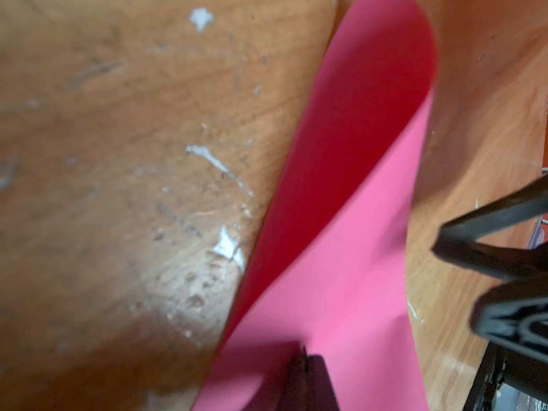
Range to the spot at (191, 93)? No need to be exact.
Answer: About 7cm
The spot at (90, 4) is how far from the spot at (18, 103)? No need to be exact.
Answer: About 2cm
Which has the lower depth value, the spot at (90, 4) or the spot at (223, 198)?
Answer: The spot at (90, 4)
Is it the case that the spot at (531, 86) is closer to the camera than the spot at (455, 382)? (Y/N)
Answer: N
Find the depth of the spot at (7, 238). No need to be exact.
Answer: About 5cm
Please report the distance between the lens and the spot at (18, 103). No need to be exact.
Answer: About 5cm
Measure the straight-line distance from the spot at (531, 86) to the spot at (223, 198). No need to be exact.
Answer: About 38cm
